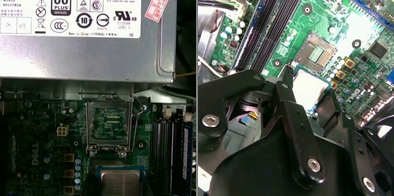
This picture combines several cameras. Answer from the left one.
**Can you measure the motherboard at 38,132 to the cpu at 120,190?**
12.5 cm

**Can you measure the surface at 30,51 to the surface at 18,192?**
20.1 cm

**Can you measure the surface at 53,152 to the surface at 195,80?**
18.8 cm

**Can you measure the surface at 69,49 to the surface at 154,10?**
4.1 cm

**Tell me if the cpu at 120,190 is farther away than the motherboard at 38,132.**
no

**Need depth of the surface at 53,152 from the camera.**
23.0 cm

